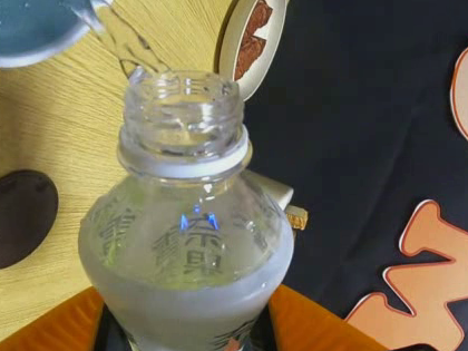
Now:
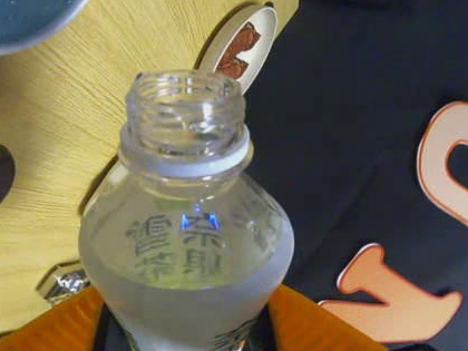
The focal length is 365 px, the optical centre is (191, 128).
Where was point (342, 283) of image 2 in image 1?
[404, 246]
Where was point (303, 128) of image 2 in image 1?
[335, 97]
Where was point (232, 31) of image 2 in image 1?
[246, 9]
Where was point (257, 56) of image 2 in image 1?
[274, 29]
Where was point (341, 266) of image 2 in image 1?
[400, 228]
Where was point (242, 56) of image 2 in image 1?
[259, 33]
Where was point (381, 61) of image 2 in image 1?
[394, 17]
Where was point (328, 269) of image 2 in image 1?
[389, 231]
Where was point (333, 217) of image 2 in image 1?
[385, 182]
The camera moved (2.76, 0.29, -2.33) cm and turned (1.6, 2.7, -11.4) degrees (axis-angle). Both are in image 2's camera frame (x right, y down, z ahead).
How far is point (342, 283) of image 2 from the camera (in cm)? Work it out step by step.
Same point in image 1: (404, 246)
Lens distortion: too large to triangulate
Depth ≈ 54.8 cm
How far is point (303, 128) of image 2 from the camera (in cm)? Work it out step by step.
Same point in image 1: (335, 97)
Lens distortion: too large to triangulate
Depth ≈ 66.3 cm
